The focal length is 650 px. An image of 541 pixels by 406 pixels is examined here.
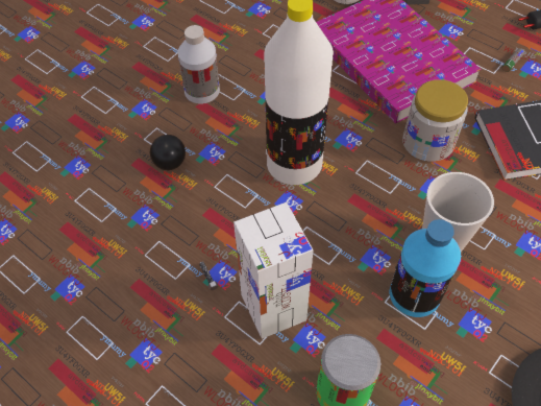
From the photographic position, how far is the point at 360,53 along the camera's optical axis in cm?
113.6

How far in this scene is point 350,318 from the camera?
89.6 centimetres

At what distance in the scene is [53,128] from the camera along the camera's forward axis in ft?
3.581

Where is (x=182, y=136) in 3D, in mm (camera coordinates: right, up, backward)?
(-146, 111, -1078)

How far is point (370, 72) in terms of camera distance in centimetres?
111.1

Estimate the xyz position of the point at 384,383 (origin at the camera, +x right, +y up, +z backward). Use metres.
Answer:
(0.145, -0.232, -0.847)

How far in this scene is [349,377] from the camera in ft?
2.383

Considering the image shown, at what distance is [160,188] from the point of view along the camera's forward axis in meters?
1.020

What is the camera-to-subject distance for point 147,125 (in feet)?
3.583

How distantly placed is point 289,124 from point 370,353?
0.333m

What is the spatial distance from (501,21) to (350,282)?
0.603m

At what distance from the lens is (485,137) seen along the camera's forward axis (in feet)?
3.501

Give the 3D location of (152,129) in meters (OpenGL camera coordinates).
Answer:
(-0.198, 0.123, -1.087)

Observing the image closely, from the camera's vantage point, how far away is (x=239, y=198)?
39.67 inches

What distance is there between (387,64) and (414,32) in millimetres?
91
